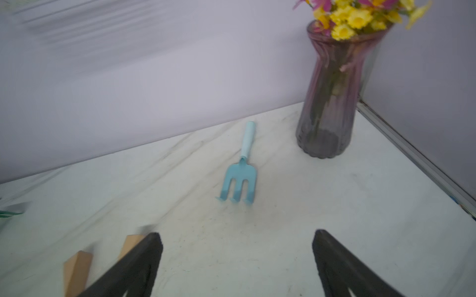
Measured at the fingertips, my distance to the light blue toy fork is 0.258 m.
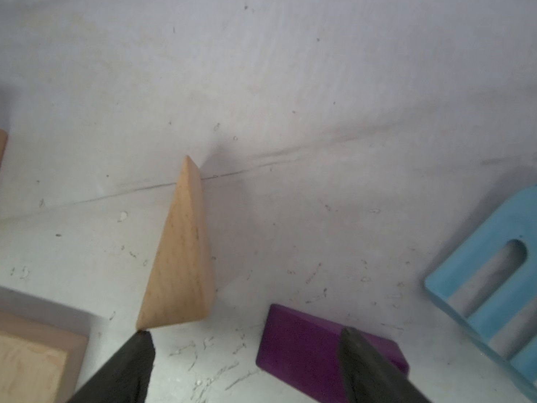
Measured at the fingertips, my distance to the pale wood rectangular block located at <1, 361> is 0.105 m.
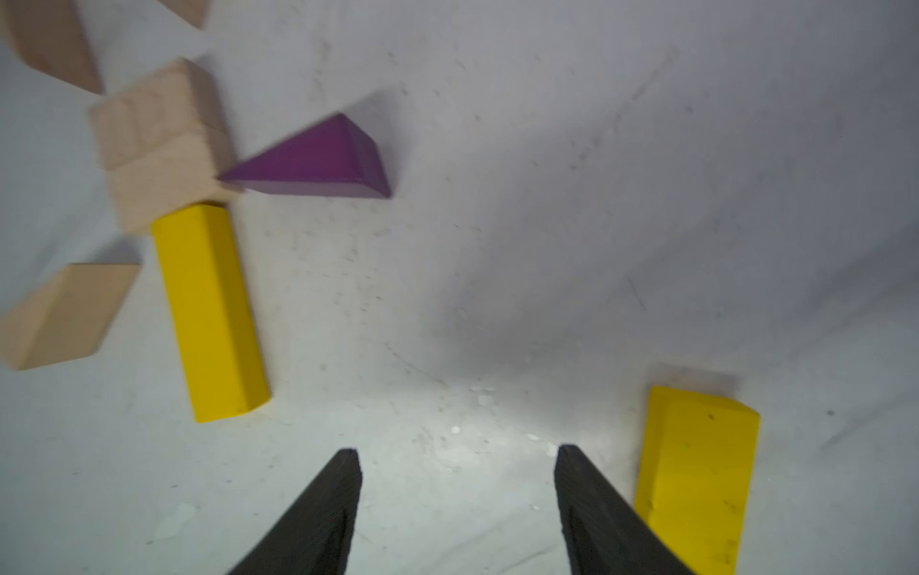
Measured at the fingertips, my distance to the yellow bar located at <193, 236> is 0.152 m.
